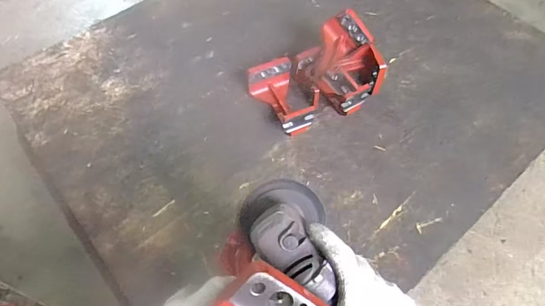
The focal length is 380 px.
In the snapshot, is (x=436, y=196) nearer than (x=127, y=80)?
Yes

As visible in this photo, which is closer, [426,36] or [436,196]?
[436,196]

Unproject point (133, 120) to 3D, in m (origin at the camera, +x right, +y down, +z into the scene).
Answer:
(-0.317, -0.074, 0.870)

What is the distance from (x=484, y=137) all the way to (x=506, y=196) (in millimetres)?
171

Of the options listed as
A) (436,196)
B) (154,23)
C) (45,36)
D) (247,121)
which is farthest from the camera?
(45,36)

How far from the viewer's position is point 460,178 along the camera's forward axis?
81.3 cm

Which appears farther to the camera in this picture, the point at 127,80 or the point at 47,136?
the point at 127,80

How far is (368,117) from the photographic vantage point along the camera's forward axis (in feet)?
2.912

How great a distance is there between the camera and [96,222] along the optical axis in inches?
28.89

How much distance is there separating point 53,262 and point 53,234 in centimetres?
6.1

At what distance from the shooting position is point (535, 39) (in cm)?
101.3

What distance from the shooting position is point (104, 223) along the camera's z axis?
2.407 ft

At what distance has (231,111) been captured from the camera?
893 mm

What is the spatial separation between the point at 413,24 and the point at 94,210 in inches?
36.86

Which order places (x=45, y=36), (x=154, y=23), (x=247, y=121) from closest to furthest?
(x=247, y=121)
(x=154, y=23)
(x=45, y=36)

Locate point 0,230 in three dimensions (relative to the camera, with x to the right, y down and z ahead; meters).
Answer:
(-0.613, 0.174, 0.859)

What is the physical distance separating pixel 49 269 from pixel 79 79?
1.454ft

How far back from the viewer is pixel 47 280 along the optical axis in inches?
31.51

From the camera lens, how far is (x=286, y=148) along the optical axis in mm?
843

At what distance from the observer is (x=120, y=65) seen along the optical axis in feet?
3.127

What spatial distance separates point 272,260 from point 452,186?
575 millimetres

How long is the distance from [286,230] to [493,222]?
717 mm

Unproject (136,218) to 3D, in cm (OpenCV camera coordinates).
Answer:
(-26.7, 12.8, 74.8)
